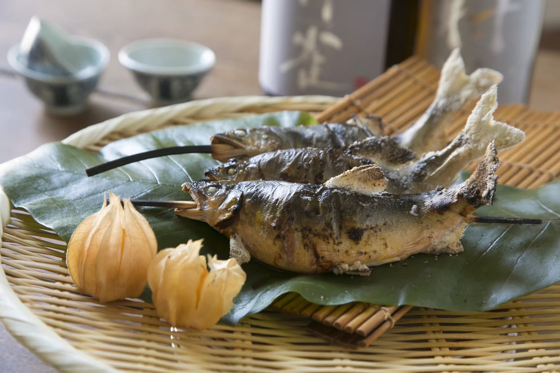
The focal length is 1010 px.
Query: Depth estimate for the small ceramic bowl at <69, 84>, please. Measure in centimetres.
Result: 71.7 centimetres, roughly.
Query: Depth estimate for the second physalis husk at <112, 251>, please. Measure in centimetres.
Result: 45.5 centimetres, roughly.
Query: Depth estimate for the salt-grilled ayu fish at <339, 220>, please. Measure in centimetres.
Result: 46.6 centimetres, roughly.
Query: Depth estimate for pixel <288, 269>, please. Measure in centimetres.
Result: 47.6 centimetres, roughly.
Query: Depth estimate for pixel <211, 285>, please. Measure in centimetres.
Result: 44.0 centimetres, roughly.
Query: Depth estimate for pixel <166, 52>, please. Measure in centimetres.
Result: 76.6 centimetres, roughly.
